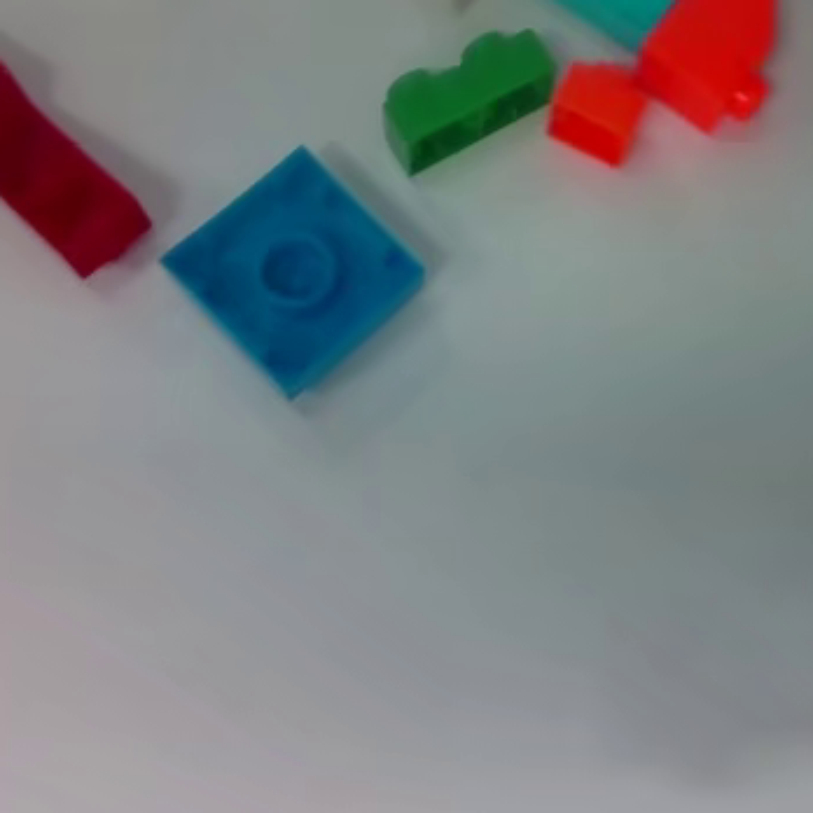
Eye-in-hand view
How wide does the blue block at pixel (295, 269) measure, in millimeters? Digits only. 30
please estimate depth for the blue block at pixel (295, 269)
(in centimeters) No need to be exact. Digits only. 24
